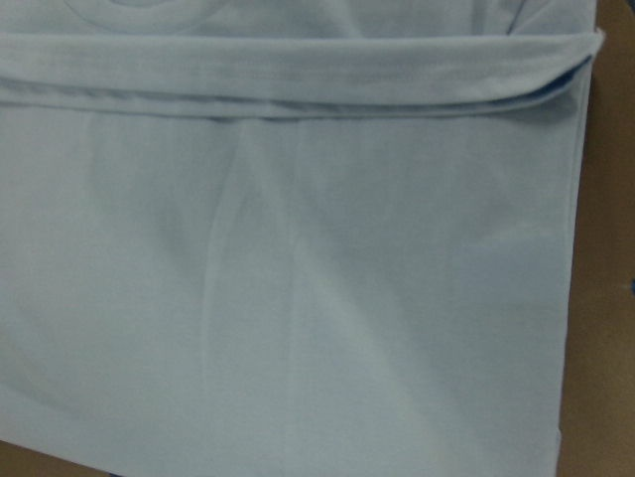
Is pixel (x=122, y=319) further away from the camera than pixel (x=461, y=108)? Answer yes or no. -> yes
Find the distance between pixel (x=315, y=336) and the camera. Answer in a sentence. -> The range from the camera to pixel (x=315, y=336) is 26.5cm.
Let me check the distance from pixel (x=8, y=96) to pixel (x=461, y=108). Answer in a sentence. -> The Euclidean distance from pixel (x=8, y=96) to pixel (x=461, y=108) measures 29.4cm.
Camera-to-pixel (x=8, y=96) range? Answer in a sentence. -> The distance between the lens and pixel (x=8, y=96) is 30.9cm.
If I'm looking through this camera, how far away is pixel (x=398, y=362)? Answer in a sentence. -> The distance between the lens and pixel (x=398, y=362) is 25.3cm.
